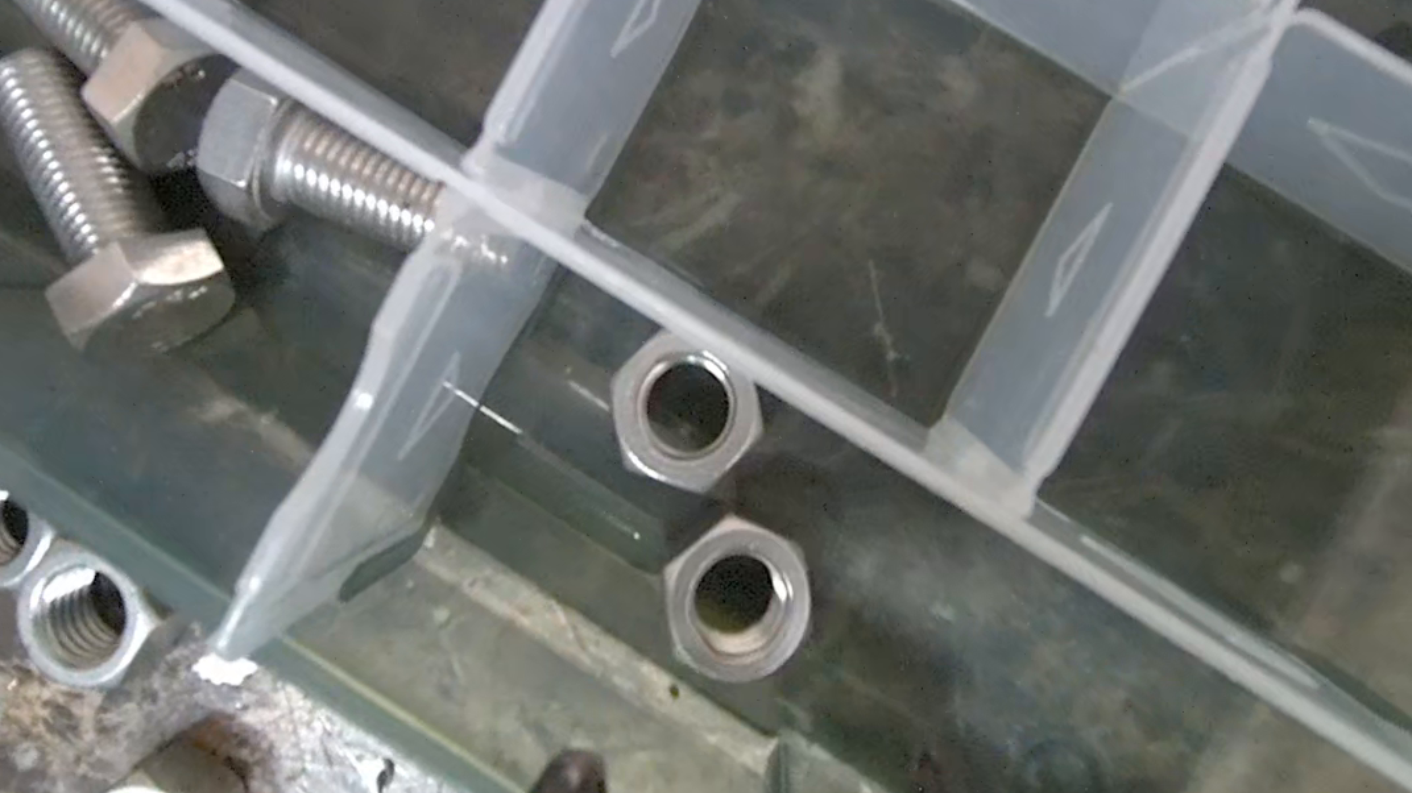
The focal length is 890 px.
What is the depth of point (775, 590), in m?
0.151
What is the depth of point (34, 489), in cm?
11.9
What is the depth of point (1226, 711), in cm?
15.6
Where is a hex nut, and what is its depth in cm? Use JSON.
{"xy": [687, 409], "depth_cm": 15.6}
